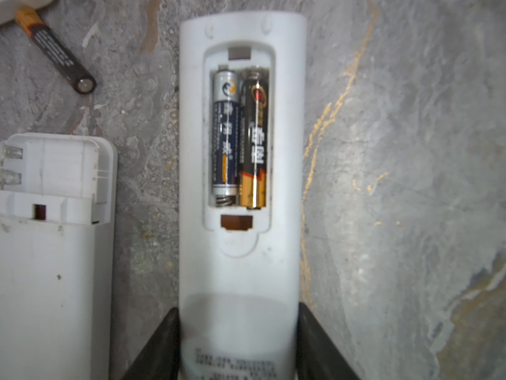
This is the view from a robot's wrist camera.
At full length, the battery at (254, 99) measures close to 0.05 m.
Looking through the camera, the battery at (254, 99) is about 0.08 m away.
